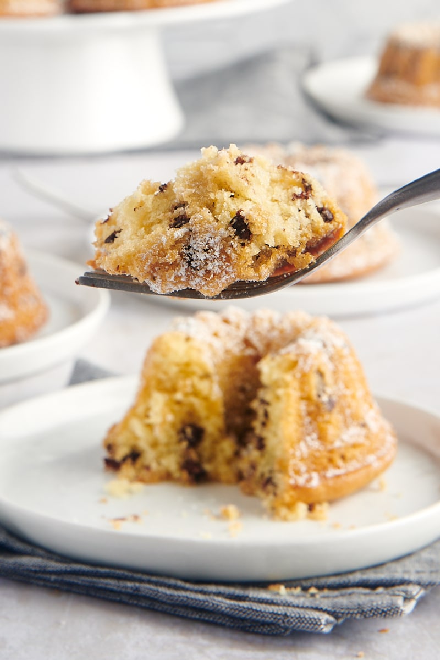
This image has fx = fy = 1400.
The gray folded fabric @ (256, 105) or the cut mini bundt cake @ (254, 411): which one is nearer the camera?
The cut mini bundt cake.
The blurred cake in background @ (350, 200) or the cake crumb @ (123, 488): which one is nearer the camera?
The cake crumb.
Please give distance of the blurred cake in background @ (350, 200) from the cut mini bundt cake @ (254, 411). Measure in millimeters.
Approximately 203 mm.
